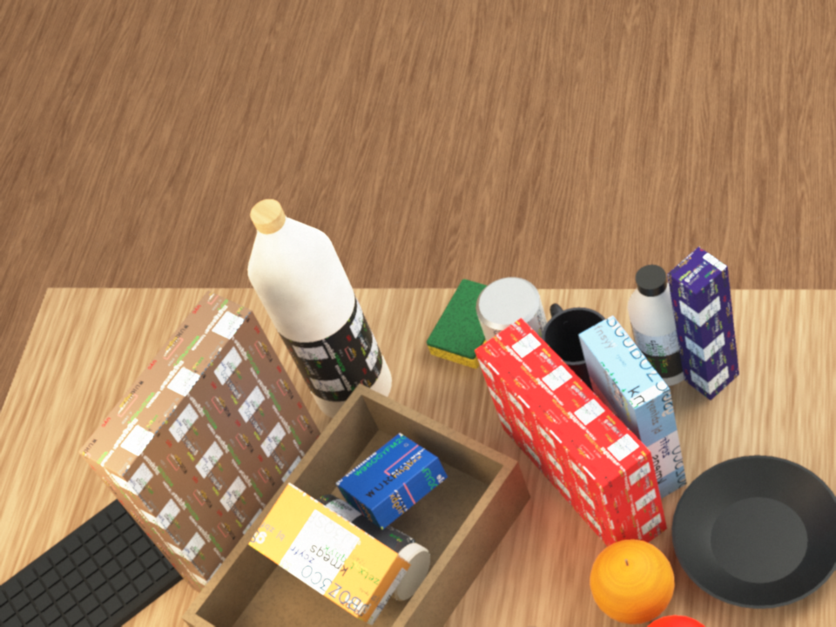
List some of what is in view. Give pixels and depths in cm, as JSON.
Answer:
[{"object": "box", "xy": [204, 437], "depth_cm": 135.8}]

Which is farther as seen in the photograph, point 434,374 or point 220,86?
point 220,86

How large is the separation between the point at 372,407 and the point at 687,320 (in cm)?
34.4

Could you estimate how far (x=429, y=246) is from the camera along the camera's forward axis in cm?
274.3

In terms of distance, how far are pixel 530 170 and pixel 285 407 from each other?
143.1 cm

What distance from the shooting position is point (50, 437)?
168.9 centimetres

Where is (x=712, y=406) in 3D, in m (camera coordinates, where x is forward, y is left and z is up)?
(1.512, -0.303, -0.095)

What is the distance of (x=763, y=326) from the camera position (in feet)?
5.093

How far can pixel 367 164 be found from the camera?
2.901 meters

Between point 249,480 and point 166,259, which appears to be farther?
point 166,259

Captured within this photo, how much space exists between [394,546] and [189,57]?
1998mm

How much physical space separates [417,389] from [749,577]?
1.366 feet

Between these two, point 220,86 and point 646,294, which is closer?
point 646,294

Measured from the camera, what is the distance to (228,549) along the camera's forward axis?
1.459m

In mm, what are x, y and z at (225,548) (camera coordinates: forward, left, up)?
(1452, 190, -232)

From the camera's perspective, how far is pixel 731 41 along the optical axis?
286.3cm

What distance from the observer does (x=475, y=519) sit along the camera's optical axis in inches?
55.70

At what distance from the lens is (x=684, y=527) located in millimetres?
1421
